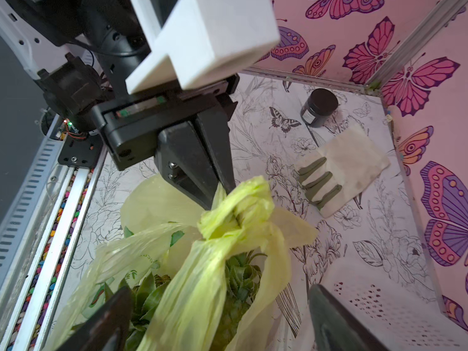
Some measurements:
How far forward is the white perforated basket at <419, 334>, measured from the fingertips along where the gripper points? Give it in cm.
Answer:
14.0
From the jaws, how far left or right is the bag at <193, 271>? Give it in cm.
Answer:
left 1.3
In this picture, the white perforated basket at <419, 334> is left of the gripper or right?
Answer:
right
